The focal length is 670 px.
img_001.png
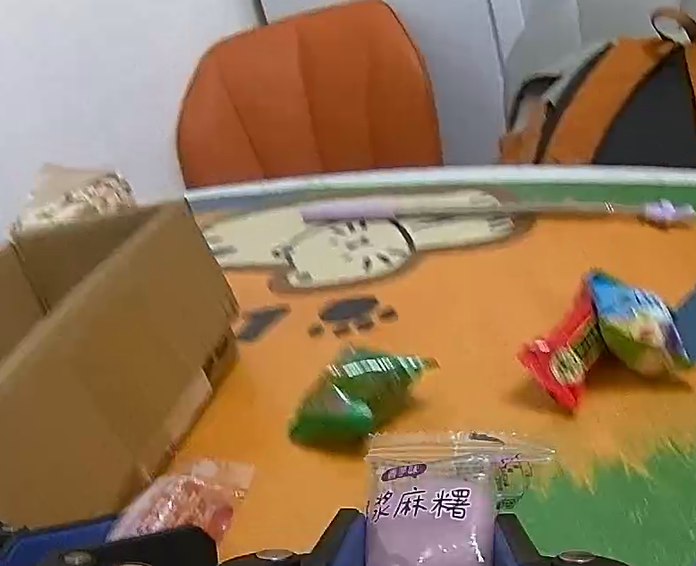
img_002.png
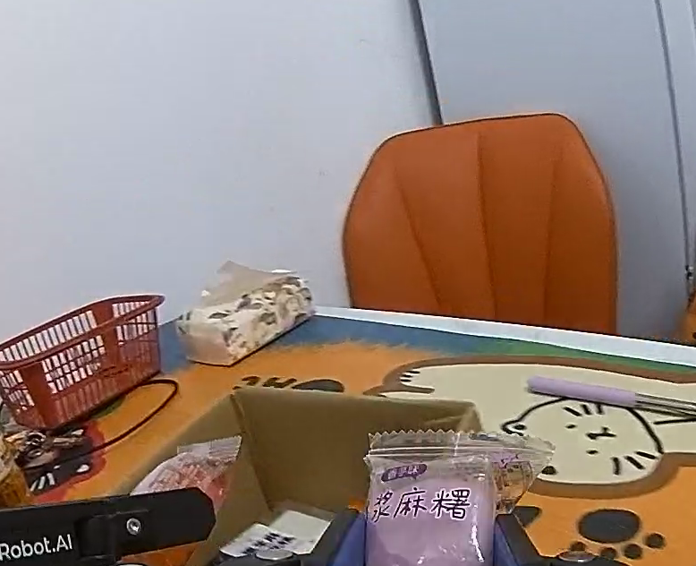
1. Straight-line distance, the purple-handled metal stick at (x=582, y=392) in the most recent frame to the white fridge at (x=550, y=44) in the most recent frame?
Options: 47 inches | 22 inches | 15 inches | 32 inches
32 inches
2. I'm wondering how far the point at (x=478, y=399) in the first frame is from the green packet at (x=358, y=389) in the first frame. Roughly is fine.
2 inches
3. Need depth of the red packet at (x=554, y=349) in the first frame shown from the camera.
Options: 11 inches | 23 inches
11 inches
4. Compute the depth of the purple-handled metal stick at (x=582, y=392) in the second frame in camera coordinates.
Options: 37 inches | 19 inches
19 inches
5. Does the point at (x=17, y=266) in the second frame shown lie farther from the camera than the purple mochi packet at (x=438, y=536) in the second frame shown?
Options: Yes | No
Yes
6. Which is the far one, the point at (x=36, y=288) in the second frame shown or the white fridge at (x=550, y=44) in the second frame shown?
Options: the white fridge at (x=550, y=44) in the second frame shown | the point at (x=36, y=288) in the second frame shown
the white fridge at (x=550, y=44) in the second frame shown
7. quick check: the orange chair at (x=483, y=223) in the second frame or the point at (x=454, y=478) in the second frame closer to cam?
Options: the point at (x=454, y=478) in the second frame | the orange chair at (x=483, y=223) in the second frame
the point at (x=454, y=478) in the second frame
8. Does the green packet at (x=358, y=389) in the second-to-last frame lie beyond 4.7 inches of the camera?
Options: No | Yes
Yes
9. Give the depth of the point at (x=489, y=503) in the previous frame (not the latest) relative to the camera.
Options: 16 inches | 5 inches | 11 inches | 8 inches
5 inches
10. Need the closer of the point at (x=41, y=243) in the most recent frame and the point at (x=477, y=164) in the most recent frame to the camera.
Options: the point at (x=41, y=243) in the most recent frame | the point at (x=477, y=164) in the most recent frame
the point at (x=41, y=243) in the most recent frame
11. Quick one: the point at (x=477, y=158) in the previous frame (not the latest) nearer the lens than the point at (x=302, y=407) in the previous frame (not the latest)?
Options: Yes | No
No
